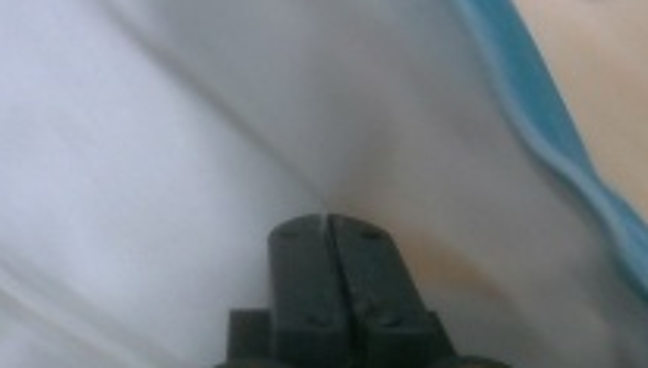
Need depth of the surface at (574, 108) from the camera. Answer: 9.1 inches, roughly.
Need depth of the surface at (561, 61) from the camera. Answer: 9.3 inches, roughly.
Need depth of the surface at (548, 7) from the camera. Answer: 9.5 inches, roughly.
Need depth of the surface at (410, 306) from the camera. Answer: 3.3 inches, roughly.
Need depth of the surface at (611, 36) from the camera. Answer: 9.6 inches, roughly.
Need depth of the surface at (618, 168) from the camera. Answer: 8.9 inches, roughly.
